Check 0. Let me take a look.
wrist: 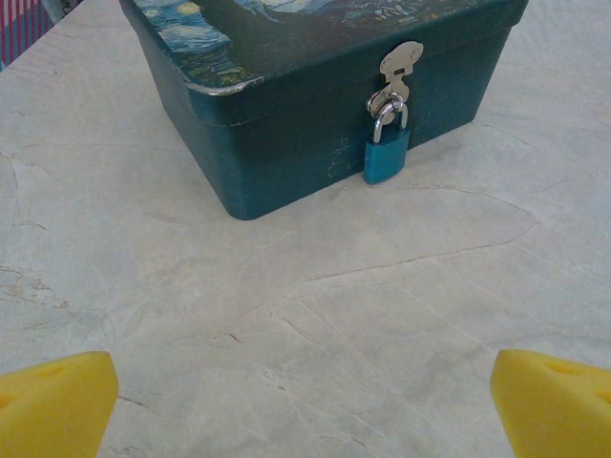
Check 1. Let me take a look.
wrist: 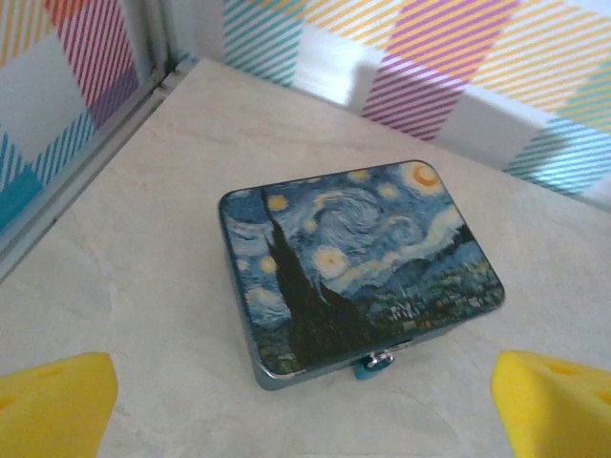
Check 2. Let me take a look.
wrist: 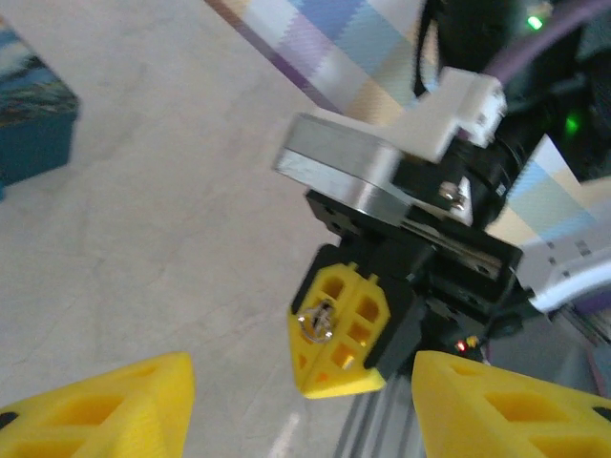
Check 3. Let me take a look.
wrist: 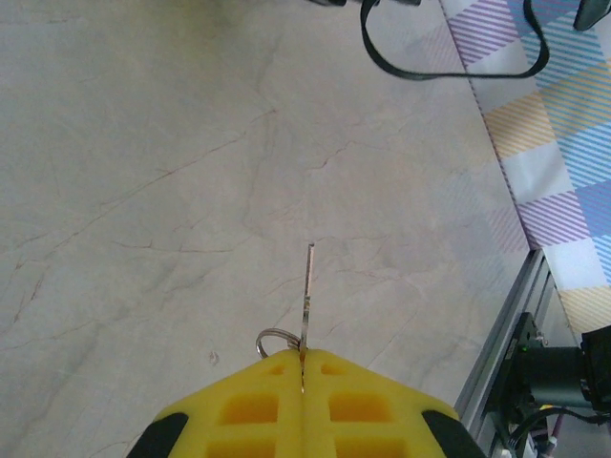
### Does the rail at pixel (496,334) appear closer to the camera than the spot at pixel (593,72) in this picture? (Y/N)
Y

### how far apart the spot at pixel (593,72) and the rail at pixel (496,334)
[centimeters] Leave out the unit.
43.9

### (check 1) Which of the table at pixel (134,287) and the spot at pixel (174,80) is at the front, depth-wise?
table at pixel (134,287)

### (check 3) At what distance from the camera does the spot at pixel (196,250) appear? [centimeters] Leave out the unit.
18.8

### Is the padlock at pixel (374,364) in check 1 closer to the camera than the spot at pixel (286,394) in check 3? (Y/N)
N

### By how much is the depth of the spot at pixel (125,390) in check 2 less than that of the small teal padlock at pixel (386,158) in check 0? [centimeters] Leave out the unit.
11.7

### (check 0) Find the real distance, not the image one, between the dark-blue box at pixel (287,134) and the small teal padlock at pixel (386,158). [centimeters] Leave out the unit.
5.9

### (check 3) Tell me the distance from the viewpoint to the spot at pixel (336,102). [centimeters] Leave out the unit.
31.0

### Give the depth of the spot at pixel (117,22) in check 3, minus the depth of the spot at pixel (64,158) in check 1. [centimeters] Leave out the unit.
-19.8

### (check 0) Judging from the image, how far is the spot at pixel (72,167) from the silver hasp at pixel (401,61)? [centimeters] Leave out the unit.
18.5

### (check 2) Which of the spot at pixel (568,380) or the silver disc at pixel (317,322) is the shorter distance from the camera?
silver disc at pixel (317,322)

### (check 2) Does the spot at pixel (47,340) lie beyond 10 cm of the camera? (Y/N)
Y

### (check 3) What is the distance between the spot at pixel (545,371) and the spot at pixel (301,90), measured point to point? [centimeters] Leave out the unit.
38.8

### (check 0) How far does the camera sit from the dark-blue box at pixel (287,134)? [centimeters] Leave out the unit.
15.6

